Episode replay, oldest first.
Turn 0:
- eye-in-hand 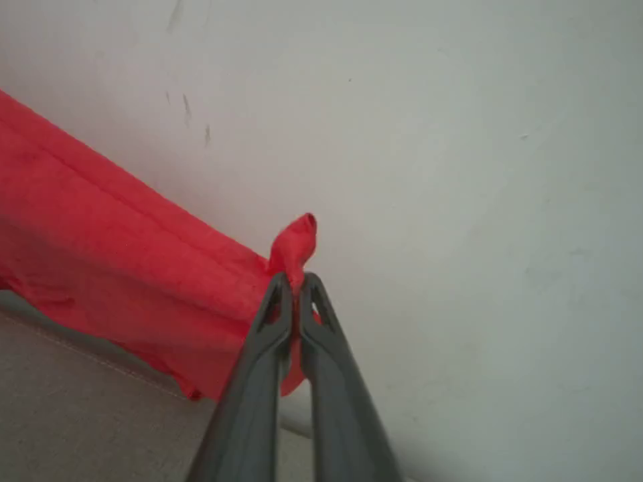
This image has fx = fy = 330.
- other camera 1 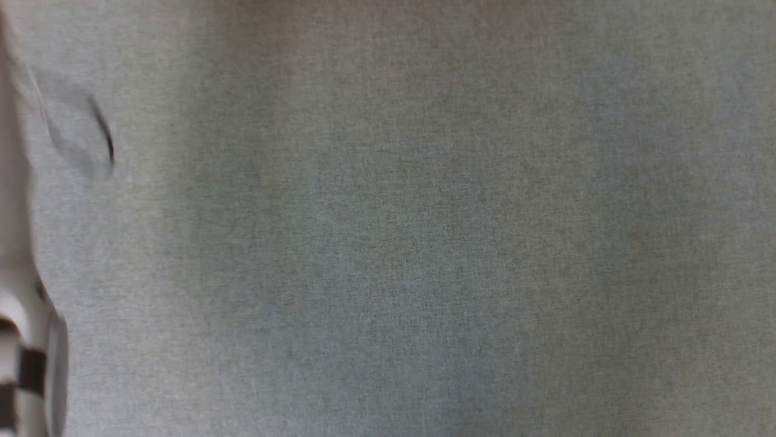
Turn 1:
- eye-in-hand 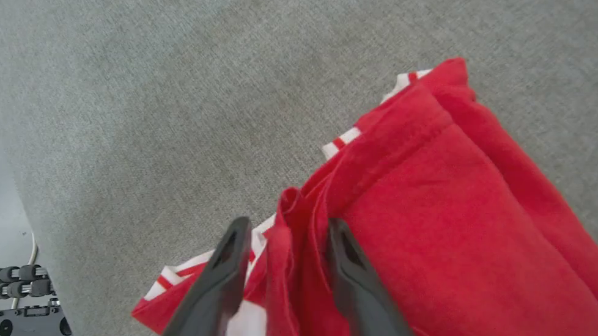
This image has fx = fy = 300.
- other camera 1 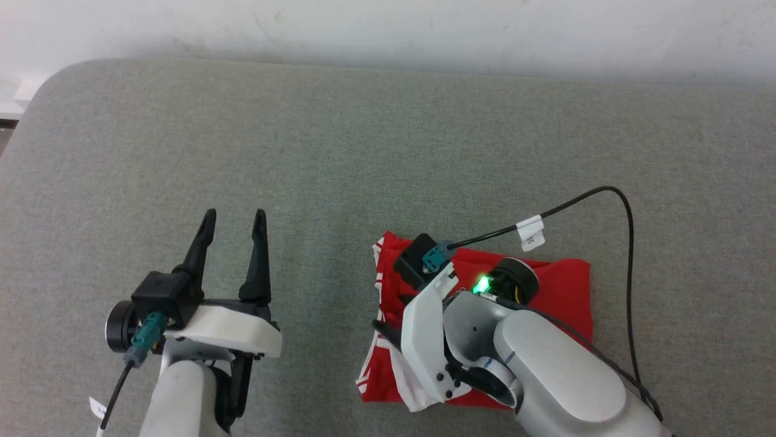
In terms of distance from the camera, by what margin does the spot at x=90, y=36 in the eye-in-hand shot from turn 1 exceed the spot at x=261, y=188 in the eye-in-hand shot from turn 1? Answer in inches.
Around 2.2 inches.

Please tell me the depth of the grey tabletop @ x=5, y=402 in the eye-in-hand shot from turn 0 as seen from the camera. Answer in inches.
Around 9.0 inches.

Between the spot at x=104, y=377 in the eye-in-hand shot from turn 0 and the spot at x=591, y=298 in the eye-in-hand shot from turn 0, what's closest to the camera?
The spot at x=591, y=298 in the eye-in-hand shot from turn 0.

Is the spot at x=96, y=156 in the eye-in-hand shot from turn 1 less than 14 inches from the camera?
Yep.

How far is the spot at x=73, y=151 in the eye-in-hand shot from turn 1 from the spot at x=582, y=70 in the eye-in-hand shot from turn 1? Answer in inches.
Around 10.7 inches.

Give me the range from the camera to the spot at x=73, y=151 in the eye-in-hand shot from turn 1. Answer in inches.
Around 7.2 inches.

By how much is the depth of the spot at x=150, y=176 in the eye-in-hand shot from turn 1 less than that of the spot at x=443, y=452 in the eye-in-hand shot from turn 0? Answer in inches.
8.7 inches.

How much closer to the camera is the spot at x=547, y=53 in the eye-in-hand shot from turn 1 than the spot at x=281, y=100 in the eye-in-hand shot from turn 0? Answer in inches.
2.5 inches.

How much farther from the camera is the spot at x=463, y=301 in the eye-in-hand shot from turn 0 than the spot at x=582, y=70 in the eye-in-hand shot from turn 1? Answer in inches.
5.0 inches.

